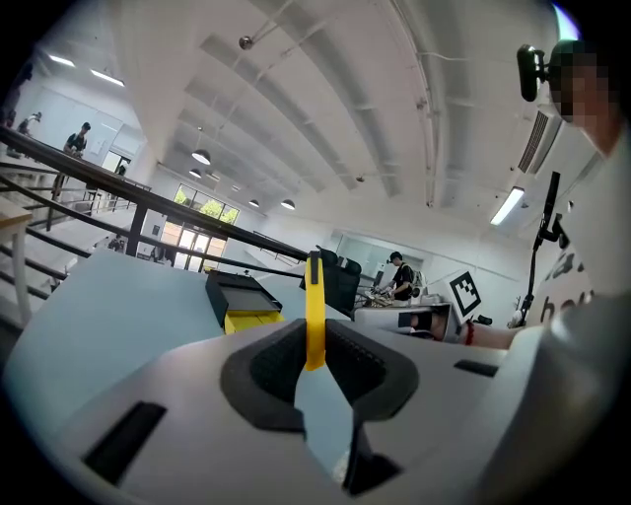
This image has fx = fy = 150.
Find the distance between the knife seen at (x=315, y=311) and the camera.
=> 107 mm or so.
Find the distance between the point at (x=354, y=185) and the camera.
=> 4550 mm or so.
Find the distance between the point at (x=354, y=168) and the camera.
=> 3810 mm or so.
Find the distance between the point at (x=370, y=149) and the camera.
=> 2960 mm or so.
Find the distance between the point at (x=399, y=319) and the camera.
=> 168 mm or so.
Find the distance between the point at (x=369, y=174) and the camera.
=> 3733 mm or so.
